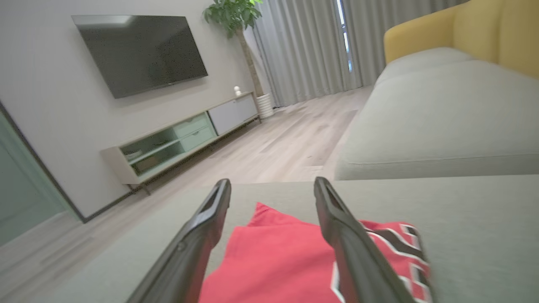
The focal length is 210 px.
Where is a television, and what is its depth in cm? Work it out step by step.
Pixel: (143, 49)
Endpoints: (132, 15), (150, 89)
Apparent size = sqrt((150 - 132)^2 + (89 - 15)^2) = 76 px
Real size: about 73.2 cm
Distance from the camera = focal length * real size / apparent size = 210 * 73.2 / 76 = 202.3 cm
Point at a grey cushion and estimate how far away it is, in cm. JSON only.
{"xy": [472, 213], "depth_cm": 22.1}
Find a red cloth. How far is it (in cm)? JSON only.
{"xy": [276, 268], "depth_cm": 18.4}
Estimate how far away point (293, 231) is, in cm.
22.9
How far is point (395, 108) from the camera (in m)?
0.666
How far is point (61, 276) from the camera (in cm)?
111.1
